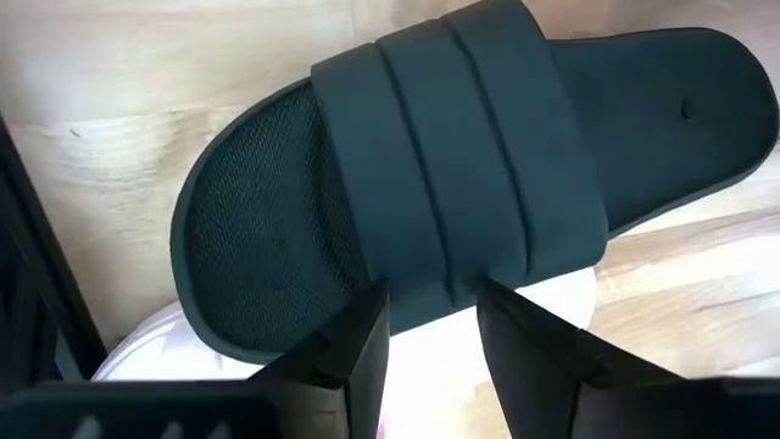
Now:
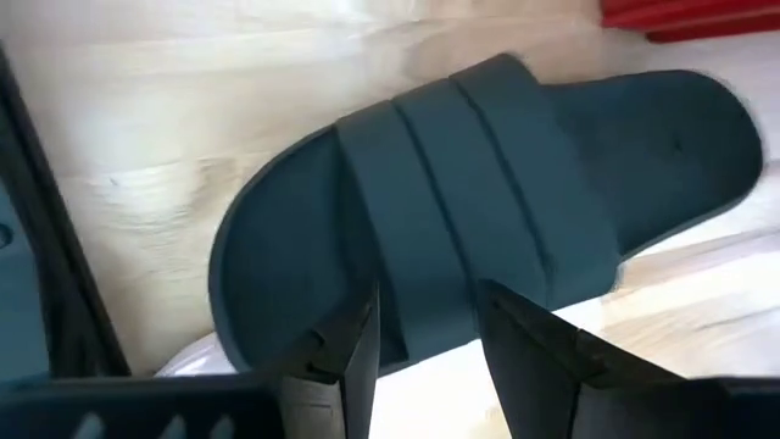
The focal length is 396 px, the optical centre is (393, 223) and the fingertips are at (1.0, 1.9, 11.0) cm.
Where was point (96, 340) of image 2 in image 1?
[59, 302]
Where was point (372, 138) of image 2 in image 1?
[348, 84]
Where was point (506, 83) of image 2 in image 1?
[504, 26]
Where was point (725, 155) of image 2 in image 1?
[739, 121]
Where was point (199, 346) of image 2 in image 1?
[166, 313]
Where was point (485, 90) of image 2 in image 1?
[479, 34]
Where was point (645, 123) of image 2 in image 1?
[654, 83]
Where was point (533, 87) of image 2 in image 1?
[534, 31]
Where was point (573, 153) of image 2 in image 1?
[569, 112]
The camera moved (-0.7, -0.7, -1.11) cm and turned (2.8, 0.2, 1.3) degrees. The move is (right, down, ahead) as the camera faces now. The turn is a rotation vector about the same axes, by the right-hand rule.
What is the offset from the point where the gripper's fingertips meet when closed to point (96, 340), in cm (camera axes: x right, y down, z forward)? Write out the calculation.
Match in image 1: (59, 302)
Lens distortion: small
Without the rotation = (59, 302) rotated by (-2.8, -0.2, -1.3) degrees = (55, 330)
Parallax in x = 55 − 96 = -41 px
Pixels from centre = 55 − 393 = -338 px
Depth = (focal length × move right − pixels from centre × move ahead) ÷ parallax = (396 × (-0.7) − (-338) × (-1.11)) ÷ (-41) = (-277.2 − 375.18) ÷ (-41) = -652.38 ÷ (-41) = 15.9 cm
Right of the camera ≈ -12.1 cm
Down from the camera ≈ 4.8 cm
Offset = (right, down, depth) − fingertips = (-12.1, 4.8, 15.9) − (1.0, 1.9, 11.0) = (-13.1, 2.9, 4.9) cm
Between the fingers? no
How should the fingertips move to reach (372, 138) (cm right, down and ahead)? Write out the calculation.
Match in image 1: (348, 84)
Lens distortion: small
Without the rotation = (348, 84) rotated by (-2.8, -0.2, -1.3) degrees = (344, 106)
Parallax in y = 106 − 138 = -32 px
Pixels from centre = 106 − 223 = -117 px
Depth = (focal length × move down − pixels from centre × move ahead) ÷ parallax = (396 × (-0.7) − (-117) × (-1.11)) ÷ (-32) = (-277.2 − 129.87) ÷ (-32) = -407.07 ÷ (-32) = 12.7 cm
Right of the camera = (x − centre x) × depth ÷ focal length = (372 − 393) × 12.7 ÷ 396 = -0.7 cm
Down from the camera = (y − centre y) × depth ÷ focal length = (138 − 223) × 12.7 ÷ 396 = -2.7 cm
Offset = (right, down, depth) − fingertips = (-0.7, -2.7, 12.7) − (1.0, 1.9, 11.0) = (-1.7, -4.6, 1.7) cm
Between the fingers? no
